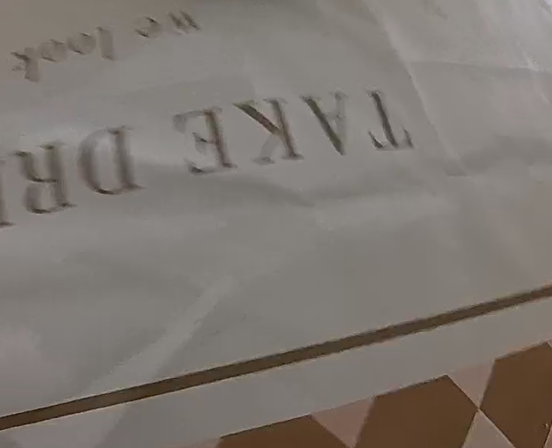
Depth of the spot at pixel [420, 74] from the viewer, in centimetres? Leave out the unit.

21.0

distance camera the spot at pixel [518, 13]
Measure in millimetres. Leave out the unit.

243

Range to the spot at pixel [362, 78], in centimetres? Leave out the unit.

20.3

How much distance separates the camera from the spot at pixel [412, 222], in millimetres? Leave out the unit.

188

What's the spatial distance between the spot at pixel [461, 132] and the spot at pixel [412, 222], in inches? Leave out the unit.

2.2

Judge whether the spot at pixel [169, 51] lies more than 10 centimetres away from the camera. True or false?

True

